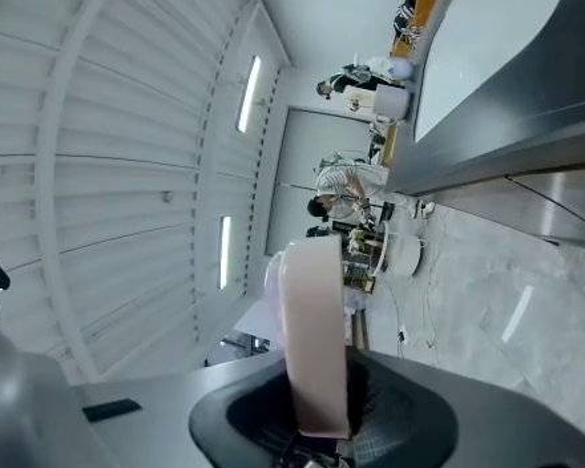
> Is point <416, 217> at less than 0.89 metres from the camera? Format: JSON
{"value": false}
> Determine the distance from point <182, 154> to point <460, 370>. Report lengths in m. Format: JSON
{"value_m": 3.53}
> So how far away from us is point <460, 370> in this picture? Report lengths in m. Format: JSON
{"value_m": 0.84}
